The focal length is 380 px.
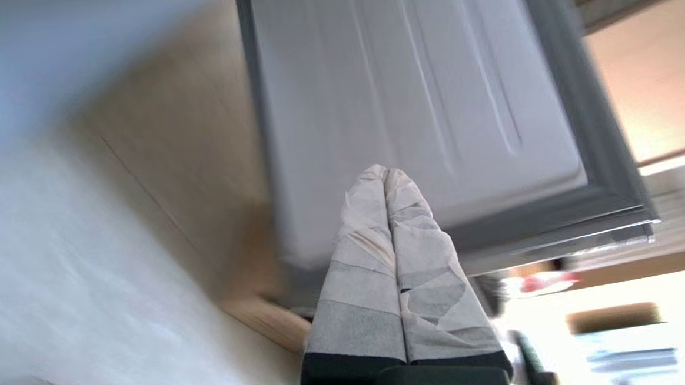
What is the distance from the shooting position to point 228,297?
132.3cm

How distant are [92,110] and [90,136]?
9.7 centimetres

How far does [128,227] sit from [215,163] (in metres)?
0.490

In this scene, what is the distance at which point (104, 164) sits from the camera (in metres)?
1.206

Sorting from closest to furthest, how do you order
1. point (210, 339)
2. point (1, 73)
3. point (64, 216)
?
point (1, 73)
point (64, 216)
point (210, 339)

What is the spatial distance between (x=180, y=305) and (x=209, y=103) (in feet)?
2.923

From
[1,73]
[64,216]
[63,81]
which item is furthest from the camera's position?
[64,216]

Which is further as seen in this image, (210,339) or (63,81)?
(210,339)

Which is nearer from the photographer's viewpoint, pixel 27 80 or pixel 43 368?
pixel 27 80

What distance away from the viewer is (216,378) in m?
1.252

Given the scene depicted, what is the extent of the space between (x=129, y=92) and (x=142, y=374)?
939 mm

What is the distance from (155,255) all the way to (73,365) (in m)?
0.373

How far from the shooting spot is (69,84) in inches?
29.74

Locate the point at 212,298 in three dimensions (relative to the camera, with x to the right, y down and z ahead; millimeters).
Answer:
(-453, 369, 1339)

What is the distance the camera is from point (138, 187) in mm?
1271

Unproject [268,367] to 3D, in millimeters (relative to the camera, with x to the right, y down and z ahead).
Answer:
(-278, 652, 1420)

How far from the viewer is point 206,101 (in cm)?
168.7

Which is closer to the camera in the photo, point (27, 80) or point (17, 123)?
point (27, 80)

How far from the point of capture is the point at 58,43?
1.802 ft

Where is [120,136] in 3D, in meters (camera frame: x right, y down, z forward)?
(-0.738, -0.186, 1.290)

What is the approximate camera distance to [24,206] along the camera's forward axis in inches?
38.91

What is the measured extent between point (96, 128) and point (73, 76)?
57.1 cm

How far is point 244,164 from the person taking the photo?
68.63 inches
